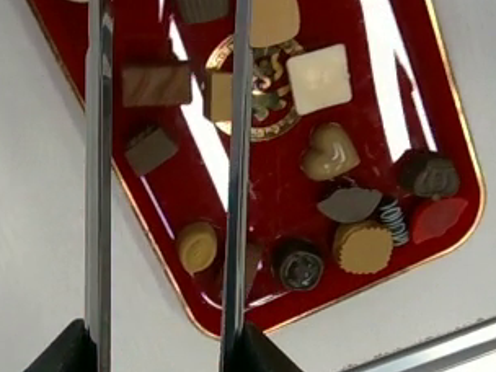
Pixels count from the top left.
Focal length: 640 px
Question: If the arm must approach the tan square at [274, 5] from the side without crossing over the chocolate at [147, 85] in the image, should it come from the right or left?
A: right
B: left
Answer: A

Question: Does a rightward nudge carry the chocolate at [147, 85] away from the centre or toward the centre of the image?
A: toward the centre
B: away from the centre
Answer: A

